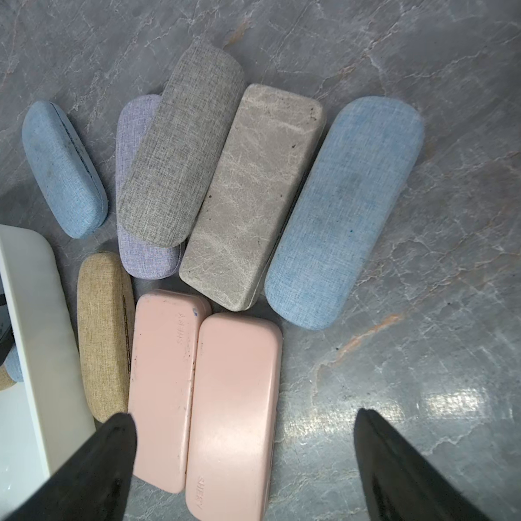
> Give the horizontal offset in the image from the fingertips to the grey case located at column 280, row 120. In millimeters, please.
24 mm to the right
> Say how far the tool tip is from the blue case located at column 364, row 163. In millimeters, please.
approximately 165 mm
> wrist camera vertical offset from the gripper axis to the grey case located at column 280, row 120
In millimeters, please.
78 mm up
> I'd like the distance from the camera to the grey case located at column 280, row 120. In millimeters, please.
approximately 217 mm
